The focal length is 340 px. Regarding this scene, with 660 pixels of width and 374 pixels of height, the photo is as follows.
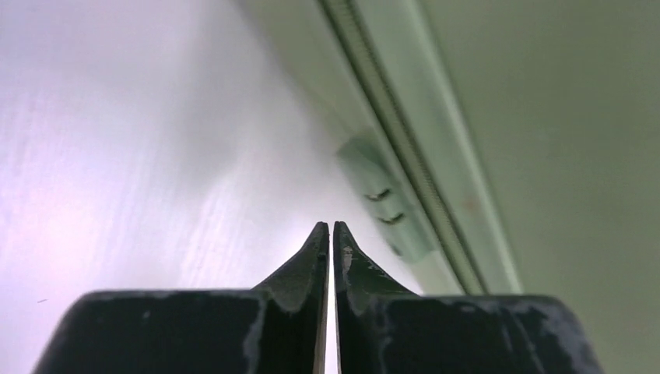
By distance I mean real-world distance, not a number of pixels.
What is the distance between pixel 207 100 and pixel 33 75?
0.076 metres

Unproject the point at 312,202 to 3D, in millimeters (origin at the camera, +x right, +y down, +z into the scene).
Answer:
(-17, 10, 246)

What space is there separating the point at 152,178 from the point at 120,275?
59 millimetres

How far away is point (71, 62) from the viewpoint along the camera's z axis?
0.159 m

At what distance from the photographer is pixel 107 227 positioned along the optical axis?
182 mm

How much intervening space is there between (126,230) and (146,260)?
0.022 meters

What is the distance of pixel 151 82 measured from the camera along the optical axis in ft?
0.583

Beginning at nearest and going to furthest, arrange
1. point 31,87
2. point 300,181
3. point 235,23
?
point 31,87 → point 235,23 → point 300,181

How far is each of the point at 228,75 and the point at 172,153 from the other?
0.181 ft

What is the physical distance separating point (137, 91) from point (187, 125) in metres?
0.030

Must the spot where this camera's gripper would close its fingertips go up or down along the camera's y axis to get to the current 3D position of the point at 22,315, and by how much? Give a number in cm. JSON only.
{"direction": "down", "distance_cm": 4.7}

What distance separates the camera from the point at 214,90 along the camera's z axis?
195 mm

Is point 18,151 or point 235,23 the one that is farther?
point 235,23

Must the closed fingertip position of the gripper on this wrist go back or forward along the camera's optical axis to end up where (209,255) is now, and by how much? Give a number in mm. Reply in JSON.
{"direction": "forward", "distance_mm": 66}

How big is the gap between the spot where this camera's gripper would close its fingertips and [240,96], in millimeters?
107

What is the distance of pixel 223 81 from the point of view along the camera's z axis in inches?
7.72

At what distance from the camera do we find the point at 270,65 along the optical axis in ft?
0.683

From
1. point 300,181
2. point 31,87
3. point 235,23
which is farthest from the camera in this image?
point 300,181

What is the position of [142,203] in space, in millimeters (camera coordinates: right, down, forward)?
(-109, 9, 188)

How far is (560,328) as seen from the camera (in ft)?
0.104

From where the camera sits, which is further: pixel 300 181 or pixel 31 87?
pixel 300 181

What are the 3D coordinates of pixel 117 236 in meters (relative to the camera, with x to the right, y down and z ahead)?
(-0.121, 0.027, 0.186)

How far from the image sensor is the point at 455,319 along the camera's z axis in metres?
0.032

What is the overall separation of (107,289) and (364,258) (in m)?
0.175

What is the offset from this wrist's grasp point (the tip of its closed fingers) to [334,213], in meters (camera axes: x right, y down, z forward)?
(0.001, 0.001, 0.109)

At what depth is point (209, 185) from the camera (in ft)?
0.672

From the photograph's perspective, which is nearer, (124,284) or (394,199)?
(394,199)
